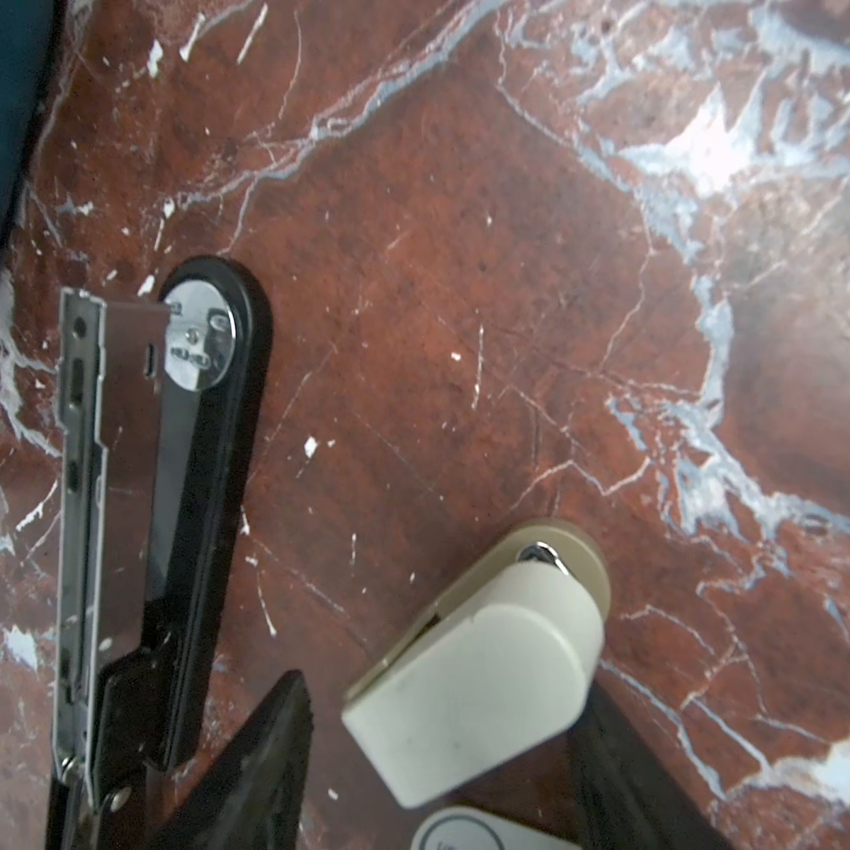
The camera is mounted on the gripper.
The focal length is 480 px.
Prompt: From the viewpoint of someone looking back toward the camera, is the cream stapler at (477,663) left of the black stapler at (194,479)?
Response: yes

Prompt: Which direction, left or right, in the image should the cream stapler at (477,663) be carried to place it onto the black stapler at (194,479)?
Response: left

Prompt: If a banner gradually covered the image from the bottom up, which of the cream stapler at (477,663) or the black stapler at (194,479) would be hidden first?
Response: the cream stapler

